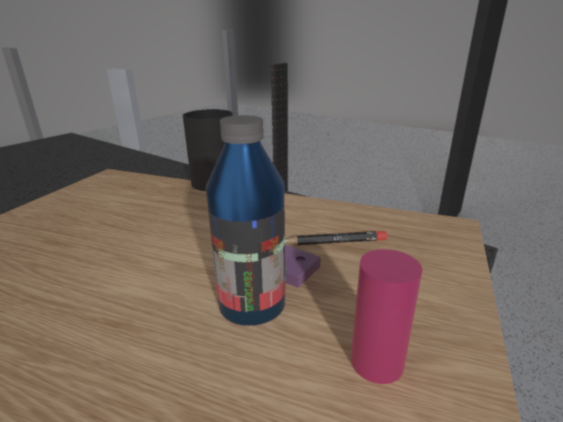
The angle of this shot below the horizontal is 26°.
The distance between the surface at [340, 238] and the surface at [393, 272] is 189 mm.
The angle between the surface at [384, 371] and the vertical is 0°.
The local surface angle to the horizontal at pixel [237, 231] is 90°.
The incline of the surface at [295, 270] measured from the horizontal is 1°.
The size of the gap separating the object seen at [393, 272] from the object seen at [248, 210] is 68 mm.
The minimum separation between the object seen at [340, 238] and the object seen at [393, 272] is 145 mm.
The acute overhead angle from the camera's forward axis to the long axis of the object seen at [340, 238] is 85°.
